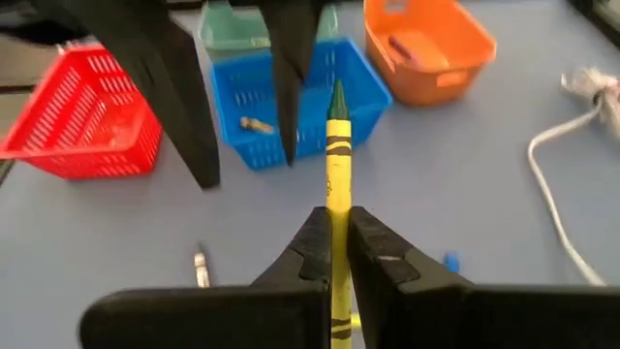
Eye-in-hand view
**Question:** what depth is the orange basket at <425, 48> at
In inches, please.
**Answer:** 16.2 inches, roughly.

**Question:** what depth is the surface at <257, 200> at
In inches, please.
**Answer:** 11.4 inches, roughly.

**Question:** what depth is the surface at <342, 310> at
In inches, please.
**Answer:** 4.0 inches, roughly.

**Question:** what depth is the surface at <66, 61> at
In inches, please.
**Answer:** 13.2 inches, roughly.

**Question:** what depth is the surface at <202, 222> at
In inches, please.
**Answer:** 11.0 inches, roughly.

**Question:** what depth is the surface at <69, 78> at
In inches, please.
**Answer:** 13.3 inches, roughly.

